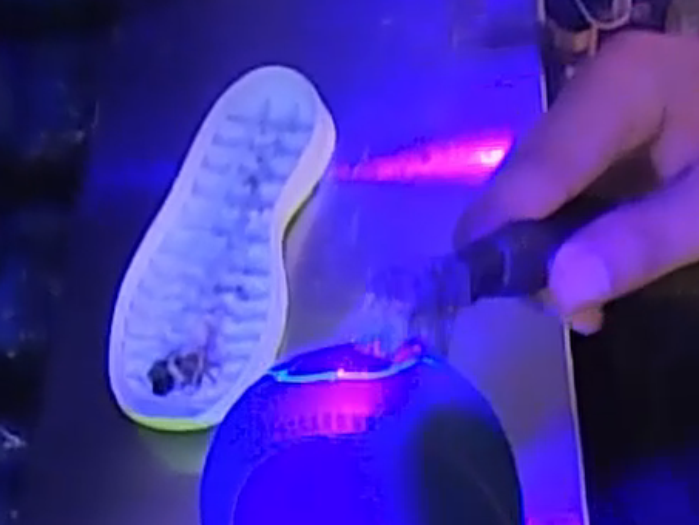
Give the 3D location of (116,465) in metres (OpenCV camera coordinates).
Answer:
(-0.112, 0.098, 0.494)

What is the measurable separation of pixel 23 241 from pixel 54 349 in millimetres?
80

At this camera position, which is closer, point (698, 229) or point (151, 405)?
point (698, 229)

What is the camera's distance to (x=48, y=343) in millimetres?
547

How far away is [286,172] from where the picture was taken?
1.727 ft

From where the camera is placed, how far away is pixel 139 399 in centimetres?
46.1

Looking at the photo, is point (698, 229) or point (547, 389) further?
point (547, 389)

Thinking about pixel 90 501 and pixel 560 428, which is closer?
pixel 560 428

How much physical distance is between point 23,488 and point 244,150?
0.203 metres

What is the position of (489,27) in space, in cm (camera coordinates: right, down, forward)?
(7.4, -12.6, 58.1)

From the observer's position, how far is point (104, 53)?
67.0 cm

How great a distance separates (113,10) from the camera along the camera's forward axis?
2.317 ft

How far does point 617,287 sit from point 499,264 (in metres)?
0.044

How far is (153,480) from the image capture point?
49.2 centimetres

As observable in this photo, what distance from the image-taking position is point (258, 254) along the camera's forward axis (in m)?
0.503

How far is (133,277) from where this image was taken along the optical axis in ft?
1.656

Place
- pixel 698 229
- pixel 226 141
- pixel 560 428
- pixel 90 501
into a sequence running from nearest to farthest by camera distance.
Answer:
pixel 698 229 → pixel 560 428 → pixel 90 501 → pixel 226 141

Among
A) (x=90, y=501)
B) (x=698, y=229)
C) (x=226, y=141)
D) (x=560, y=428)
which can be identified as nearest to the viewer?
(x=698, y=229)

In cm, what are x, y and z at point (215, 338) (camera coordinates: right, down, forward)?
(-6.2, 3.5, 47.9)

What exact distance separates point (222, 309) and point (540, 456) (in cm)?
15.8

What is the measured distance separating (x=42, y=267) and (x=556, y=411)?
0.304m

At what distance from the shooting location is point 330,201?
546mm

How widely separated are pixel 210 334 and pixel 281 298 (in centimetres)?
3.7
